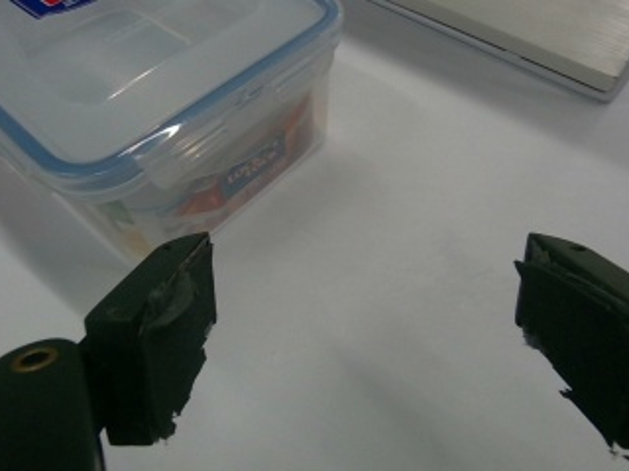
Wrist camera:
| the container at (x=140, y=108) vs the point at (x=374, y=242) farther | the point at (x=374, y=242) |
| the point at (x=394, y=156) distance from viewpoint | 0.212 m |
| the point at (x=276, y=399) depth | 0.153 m |
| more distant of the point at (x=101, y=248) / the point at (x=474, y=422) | the point at (x=101, y=248) |
